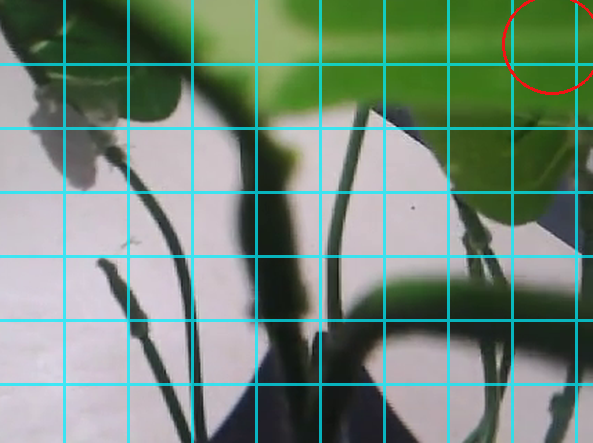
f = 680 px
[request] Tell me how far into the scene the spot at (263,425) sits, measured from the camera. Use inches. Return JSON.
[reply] {"result_in": 3.4}
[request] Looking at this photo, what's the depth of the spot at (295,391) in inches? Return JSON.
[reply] {"result_in": 3.8}
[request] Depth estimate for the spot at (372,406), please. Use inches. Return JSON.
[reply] {"result_in": 3.6}
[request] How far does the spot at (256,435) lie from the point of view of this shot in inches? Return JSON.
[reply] {"result_in": 3.3}
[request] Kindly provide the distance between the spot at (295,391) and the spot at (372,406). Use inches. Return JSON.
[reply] {"result_in": 0.4}
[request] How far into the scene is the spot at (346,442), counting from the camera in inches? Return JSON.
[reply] {"result_in": 3.3}
